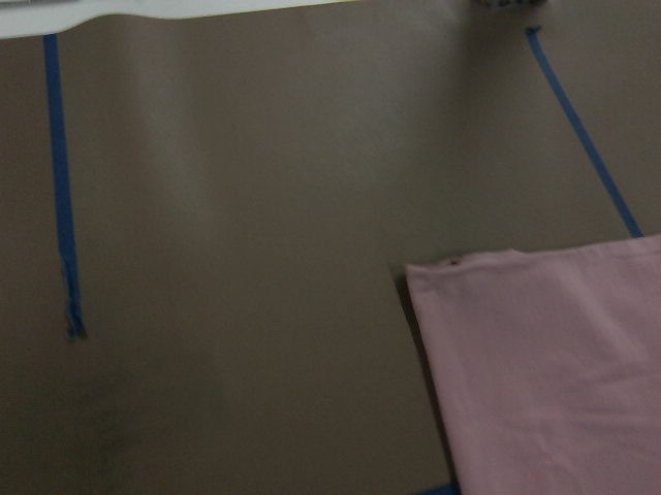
How far is the spot at (10, 24) from me, looking through this camera? Round it.
50cm
How far is the spot at (451, 257) from me, looking through this camera? Round it.
34cm
How far is the spot at (239, 118) from me, looking through this camera? Round it.
36cm
